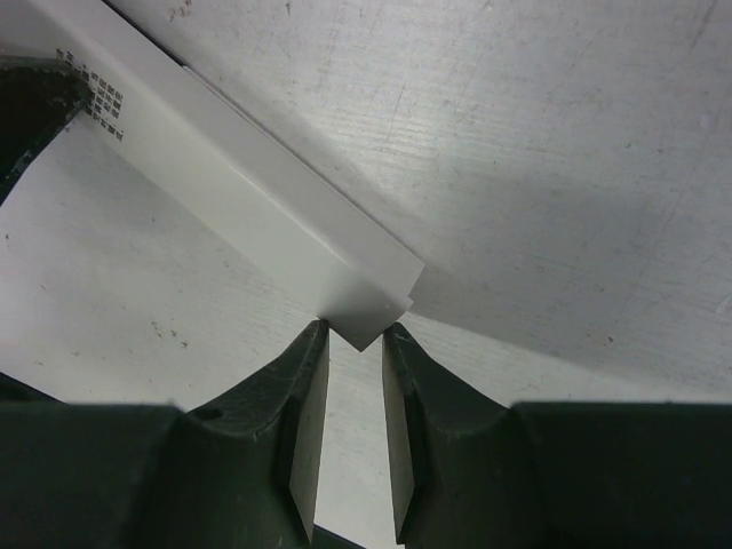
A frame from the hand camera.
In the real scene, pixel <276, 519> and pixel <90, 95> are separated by 134 mm, point to point.
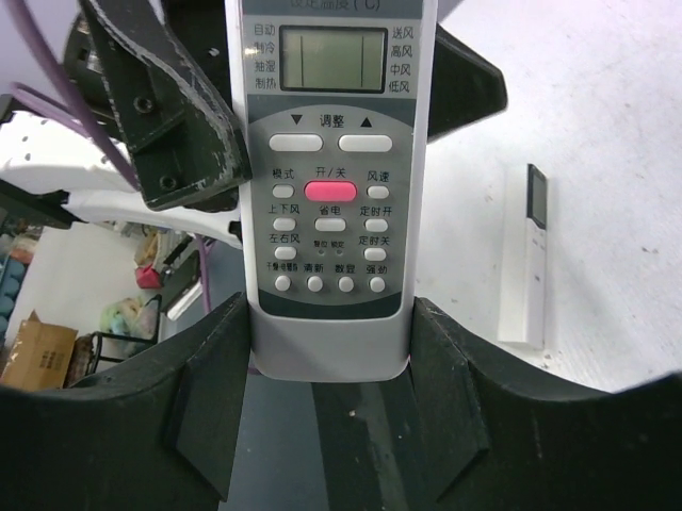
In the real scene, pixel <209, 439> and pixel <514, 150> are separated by 389 mm, point to point.
